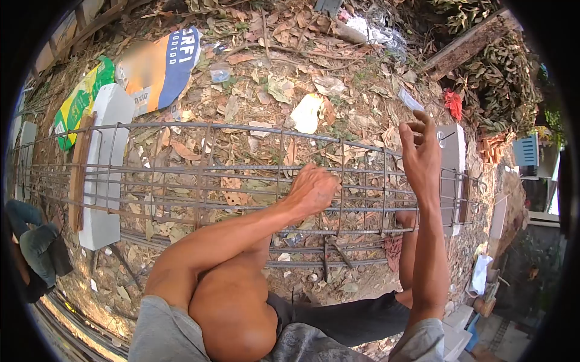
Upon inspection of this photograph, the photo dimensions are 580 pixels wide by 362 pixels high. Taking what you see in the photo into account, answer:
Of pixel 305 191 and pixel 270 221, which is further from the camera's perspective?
pixel 305 191

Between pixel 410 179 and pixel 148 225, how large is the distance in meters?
0.795

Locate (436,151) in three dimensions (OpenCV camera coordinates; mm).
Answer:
(242, -65, 227)

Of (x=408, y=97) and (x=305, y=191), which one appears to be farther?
(x=408, y=97)

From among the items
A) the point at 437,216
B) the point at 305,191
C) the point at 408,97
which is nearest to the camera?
the point at 437,216

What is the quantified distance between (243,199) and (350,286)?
0.587 metres

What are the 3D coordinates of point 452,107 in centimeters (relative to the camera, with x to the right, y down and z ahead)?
(104.7, -53.8, 72.9)

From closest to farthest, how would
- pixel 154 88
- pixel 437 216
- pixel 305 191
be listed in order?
pixel 437 216 → pixel 305 191 → pixel 154 88

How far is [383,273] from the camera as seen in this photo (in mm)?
771

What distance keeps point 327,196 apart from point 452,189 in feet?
2.451

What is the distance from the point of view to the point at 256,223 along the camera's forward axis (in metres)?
0.328

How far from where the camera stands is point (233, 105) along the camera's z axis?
602 mm

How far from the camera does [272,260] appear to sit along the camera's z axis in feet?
2.196

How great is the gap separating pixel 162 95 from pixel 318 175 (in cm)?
65.2

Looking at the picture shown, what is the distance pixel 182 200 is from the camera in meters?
0.592

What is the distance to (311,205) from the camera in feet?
1.207

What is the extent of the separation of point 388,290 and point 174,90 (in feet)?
4.429

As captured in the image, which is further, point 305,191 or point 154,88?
point 154,88

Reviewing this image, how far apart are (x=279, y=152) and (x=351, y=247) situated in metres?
0.483

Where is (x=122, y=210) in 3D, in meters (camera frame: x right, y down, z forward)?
(-0.664, 0.078, 0.520)

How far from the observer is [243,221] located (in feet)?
1.047

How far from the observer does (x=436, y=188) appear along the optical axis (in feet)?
0.760

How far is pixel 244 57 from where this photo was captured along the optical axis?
1.901 ft
